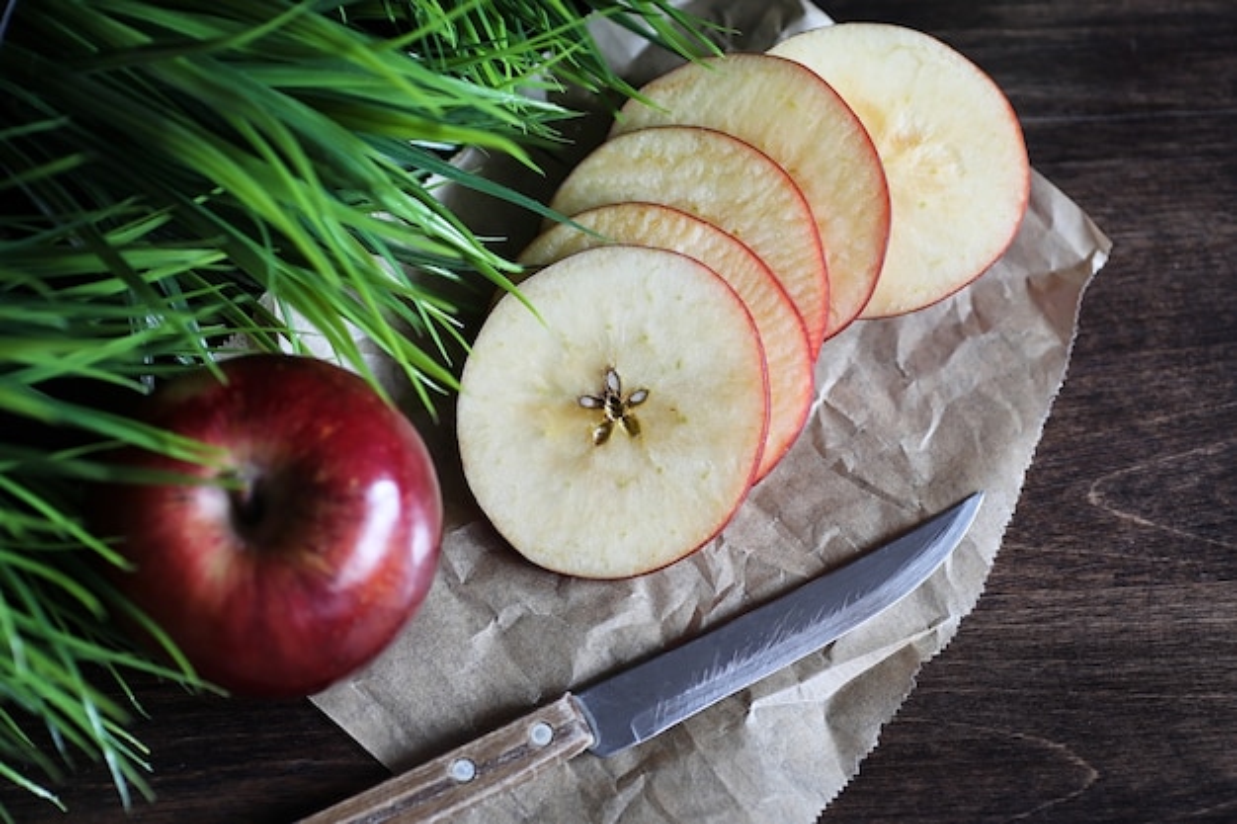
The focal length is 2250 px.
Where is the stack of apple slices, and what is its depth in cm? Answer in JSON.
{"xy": [726, 285], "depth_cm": 52.7}
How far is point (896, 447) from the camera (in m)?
0.562
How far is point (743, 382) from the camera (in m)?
0.528
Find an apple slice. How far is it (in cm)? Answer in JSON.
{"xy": [615, 412], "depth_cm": 53.3}
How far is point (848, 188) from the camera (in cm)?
55.0
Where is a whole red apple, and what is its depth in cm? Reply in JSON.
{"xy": [277, 524], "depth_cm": 47.1}
